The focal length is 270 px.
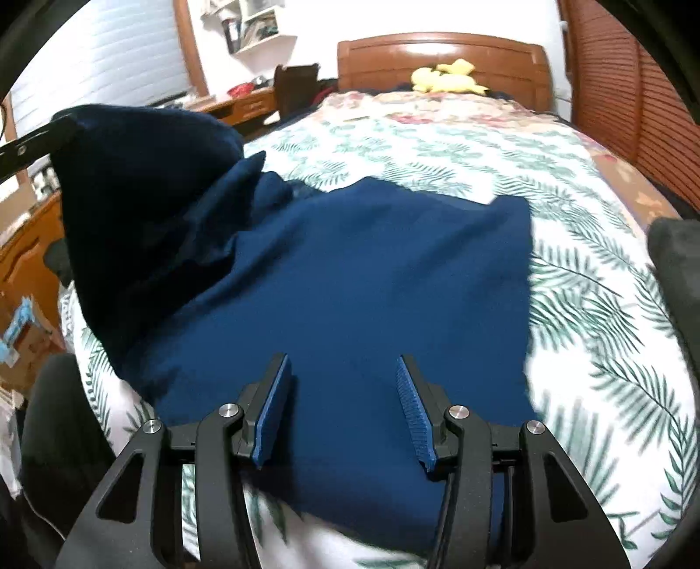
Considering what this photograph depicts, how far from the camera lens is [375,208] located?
249mm

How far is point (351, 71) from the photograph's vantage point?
4.658 feet

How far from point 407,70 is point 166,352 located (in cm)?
191.9

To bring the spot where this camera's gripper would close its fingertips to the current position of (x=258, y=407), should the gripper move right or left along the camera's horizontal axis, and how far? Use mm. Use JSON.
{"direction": "left", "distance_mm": 27}

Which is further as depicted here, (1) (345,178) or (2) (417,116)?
(2) (417,116)

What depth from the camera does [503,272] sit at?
17.7cm

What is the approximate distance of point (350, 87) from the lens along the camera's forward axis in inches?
58.63

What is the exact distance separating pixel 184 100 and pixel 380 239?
6.910 feet

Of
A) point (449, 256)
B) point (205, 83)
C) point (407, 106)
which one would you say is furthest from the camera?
point (205, 83)

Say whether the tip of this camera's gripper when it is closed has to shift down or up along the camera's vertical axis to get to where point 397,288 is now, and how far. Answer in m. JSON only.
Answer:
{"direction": "up", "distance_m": 0.038}

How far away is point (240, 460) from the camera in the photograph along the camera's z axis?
0.06 m

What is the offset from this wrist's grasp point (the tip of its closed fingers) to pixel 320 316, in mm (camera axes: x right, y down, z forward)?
(-14, -21, 29)

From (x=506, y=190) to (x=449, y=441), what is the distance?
38.2 centimetres

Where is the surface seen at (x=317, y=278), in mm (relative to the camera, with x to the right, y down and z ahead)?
(-17, -9, 186)

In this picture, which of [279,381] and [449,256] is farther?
[449,256]

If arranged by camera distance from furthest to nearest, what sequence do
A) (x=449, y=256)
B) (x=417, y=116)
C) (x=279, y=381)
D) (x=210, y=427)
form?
(x=417, y=116), (x=449, y=256), (x=279, y=381), (x=210, y=427)

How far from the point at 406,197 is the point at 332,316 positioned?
0.18 meters

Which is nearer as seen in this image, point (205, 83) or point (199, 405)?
point (199, 405)

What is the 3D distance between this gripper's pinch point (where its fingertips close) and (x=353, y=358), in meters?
0.007

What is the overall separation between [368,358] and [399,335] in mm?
23

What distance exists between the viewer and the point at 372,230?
22.8 cm

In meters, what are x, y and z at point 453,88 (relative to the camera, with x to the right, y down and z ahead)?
(0.625, -1.138, 1.104)

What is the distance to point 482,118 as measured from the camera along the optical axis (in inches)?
31.65

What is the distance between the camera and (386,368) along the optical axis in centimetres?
12.8

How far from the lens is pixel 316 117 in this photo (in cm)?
114.1

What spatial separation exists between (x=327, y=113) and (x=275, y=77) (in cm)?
35.1

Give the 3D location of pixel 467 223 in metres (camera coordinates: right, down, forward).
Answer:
(0.114, -0.061, 0.222)
